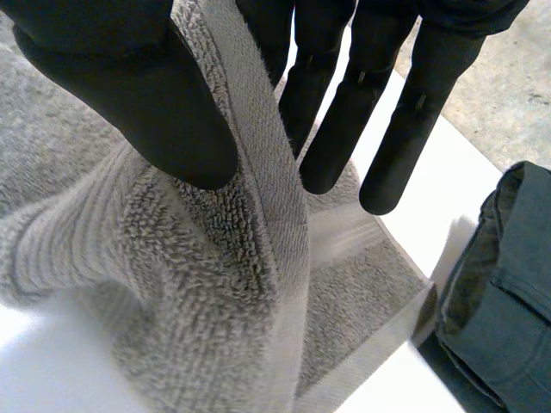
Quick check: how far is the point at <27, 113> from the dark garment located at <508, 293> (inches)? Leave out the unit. 10.6
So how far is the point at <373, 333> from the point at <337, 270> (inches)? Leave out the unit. 1.7
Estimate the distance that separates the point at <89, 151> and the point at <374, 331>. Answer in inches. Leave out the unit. 7.5
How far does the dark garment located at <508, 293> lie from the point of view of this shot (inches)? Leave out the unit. 7.4
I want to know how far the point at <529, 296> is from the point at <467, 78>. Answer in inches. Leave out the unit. 20.2
